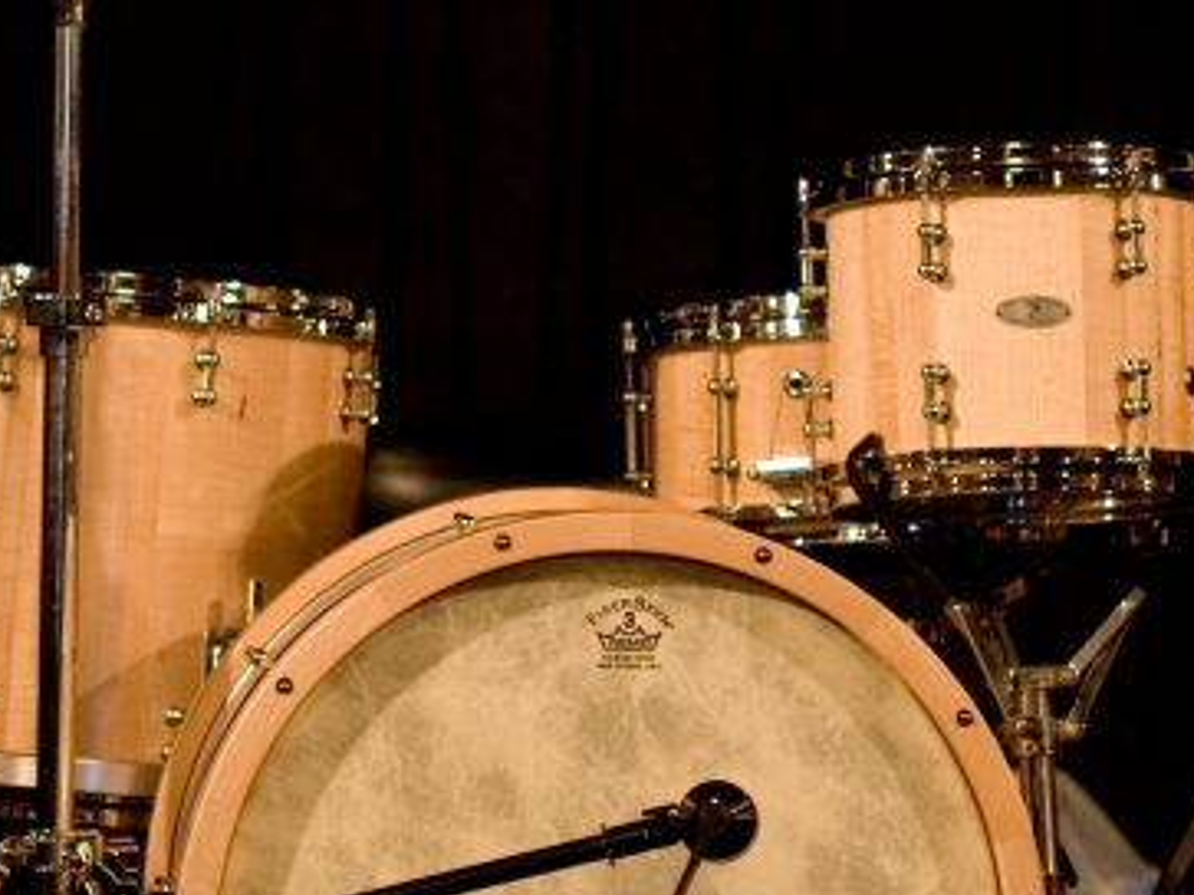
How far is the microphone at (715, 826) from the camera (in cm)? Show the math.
Edges: (672, 816), (758, 816)
Actual size parallel to the image plane ≈ 9.1 cm
Size in pixels = 758 − 672 = 86 px
Focal length ≈ 5640 px
Depth = focal length × actual size ÷ size in pixels = 5640 × 9.1 ÷ 86 = 596.8 cm
